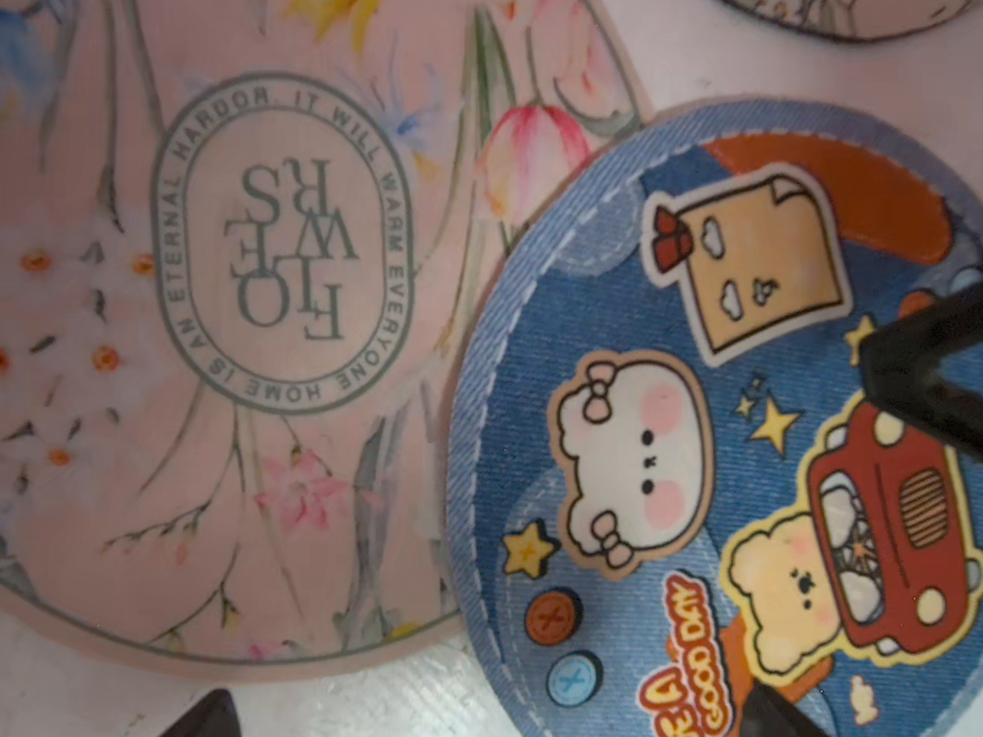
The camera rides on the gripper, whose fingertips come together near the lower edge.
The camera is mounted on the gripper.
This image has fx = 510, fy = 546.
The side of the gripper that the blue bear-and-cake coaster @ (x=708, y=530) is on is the right.
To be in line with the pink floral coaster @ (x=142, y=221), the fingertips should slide 7.0cm left.
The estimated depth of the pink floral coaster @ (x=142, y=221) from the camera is 10.5cm.
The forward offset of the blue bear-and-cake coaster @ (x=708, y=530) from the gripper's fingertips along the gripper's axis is 4.5cm.
